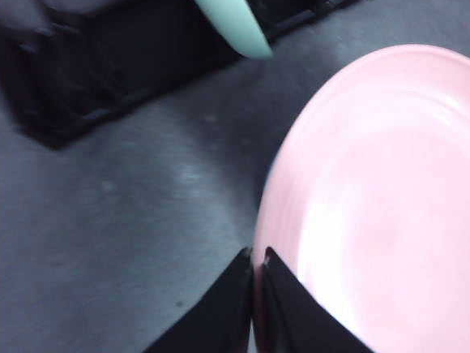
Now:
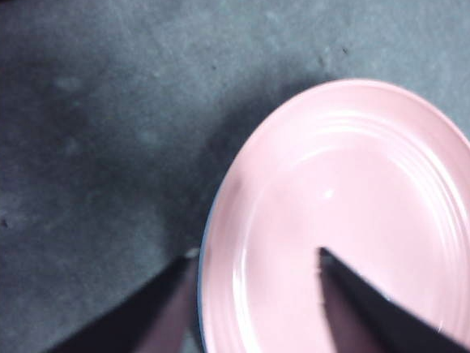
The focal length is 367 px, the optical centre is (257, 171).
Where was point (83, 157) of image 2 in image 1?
[218, 151]
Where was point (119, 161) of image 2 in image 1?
[232, 152]
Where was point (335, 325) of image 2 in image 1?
on the gripper
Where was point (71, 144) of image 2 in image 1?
[213, 145]
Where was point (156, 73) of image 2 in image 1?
[247, 109]
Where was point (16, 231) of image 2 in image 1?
[194, 182]
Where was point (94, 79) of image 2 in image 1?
[220, 115]
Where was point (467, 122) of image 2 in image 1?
hidden
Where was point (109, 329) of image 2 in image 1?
on the gripper
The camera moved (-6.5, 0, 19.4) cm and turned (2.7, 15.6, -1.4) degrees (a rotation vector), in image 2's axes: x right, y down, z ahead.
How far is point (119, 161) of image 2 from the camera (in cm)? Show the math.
Same point in image 1: (232, 152)
Lens distortion: small
With the camera's turn undone = (232, 152) rotated by (-2.7, -15.6, 1.4) degrees = (127, 167)
Parallax in x = 127 - 119 = 8 px, too small to triangulate
Depth ≈ 17.9 cm
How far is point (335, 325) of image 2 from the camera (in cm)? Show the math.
Same point in image 1: it moves with the camera, so can't triangulate
Depth ≈ 10.1 cm
